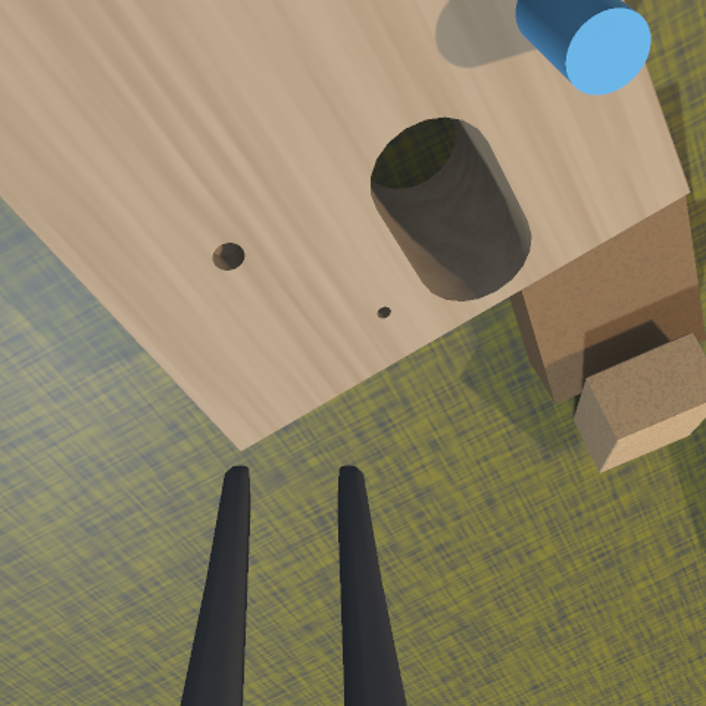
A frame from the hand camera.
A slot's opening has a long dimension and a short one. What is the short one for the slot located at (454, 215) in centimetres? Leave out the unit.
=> 3.5
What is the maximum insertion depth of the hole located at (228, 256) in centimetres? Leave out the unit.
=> 0.8
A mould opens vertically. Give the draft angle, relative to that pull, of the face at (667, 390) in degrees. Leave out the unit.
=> 32
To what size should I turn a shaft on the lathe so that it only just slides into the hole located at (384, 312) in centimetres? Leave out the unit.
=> 0.4
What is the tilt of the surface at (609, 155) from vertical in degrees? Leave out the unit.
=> 90
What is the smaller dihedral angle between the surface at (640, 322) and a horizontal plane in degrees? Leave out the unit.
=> 0
